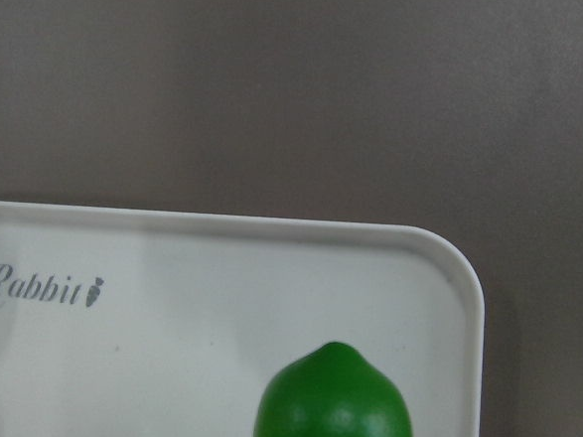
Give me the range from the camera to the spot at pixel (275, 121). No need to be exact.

Around 24 cm.

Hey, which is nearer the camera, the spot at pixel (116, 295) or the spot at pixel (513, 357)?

The spot at pixel (513, 357).

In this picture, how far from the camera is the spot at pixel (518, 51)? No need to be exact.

Around 21 cm.

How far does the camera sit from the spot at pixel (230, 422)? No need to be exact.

Around 22 cm.

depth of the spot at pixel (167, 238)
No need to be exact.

Around 24 cm.

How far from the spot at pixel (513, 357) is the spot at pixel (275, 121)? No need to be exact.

Around 16 cm.

